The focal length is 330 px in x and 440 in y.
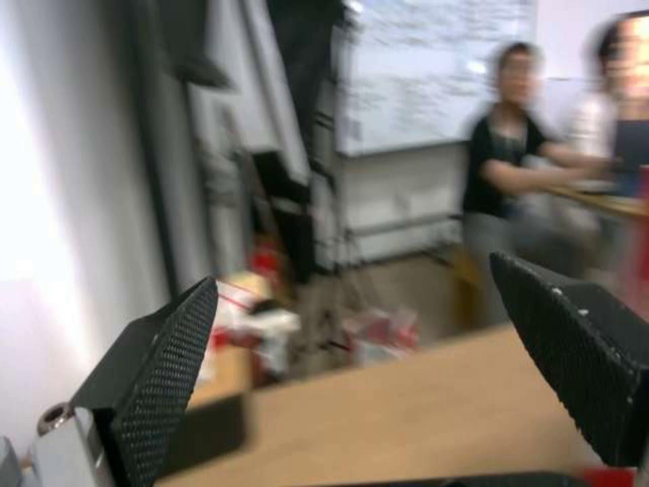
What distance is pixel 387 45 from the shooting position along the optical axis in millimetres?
2218

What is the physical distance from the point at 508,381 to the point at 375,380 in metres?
0.215

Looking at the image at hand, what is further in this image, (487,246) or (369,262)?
(369,262)

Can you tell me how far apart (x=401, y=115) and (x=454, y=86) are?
438 millimetres

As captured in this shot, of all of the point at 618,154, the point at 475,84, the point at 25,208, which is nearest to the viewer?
the point at 25,208

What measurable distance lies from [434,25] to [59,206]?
2.400 meters

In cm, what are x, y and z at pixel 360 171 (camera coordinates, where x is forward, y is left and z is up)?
(260.1, -29.2, 44.7)

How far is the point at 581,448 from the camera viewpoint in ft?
1.406

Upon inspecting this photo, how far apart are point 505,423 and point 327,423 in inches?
10.11

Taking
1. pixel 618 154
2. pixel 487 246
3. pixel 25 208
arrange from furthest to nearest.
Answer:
1. pixel 487 246
2. pixel 618 154
3. pixel 25 208

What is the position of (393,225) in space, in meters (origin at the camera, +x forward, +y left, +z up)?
(2.778, -0.585, 0.136)

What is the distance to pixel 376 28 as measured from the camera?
2182 mm

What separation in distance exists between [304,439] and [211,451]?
131 millimetres

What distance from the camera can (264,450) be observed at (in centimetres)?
47.2

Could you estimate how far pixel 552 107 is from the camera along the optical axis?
8.373 feet

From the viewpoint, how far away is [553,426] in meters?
0.458

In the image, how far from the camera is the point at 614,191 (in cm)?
115.2

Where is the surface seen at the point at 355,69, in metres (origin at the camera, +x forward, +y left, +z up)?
(2.211, -0.218, 0.897)

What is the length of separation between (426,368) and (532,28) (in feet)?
8.758

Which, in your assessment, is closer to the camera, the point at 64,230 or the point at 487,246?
the point at 64,230

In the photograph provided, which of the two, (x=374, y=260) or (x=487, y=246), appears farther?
(x=374, y=260)

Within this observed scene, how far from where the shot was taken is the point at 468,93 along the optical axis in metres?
2.422

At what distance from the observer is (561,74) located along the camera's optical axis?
2545mm
